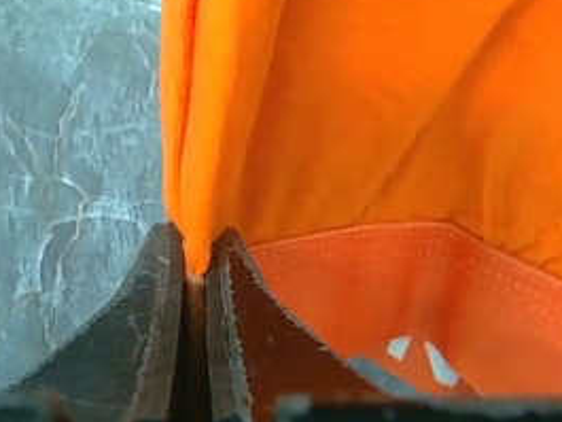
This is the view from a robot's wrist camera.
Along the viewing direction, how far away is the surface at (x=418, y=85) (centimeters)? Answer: approx. 16.7 cm
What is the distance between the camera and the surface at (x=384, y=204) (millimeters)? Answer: approx. 180 mm
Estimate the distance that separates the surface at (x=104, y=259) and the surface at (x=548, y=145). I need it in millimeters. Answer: approx. 110 mm
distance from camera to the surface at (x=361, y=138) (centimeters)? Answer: approx. 17.0 cm
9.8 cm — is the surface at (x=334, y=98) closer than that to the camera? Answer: no
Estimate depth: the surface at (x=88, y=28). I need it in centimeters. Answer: approx. 19.2 cm
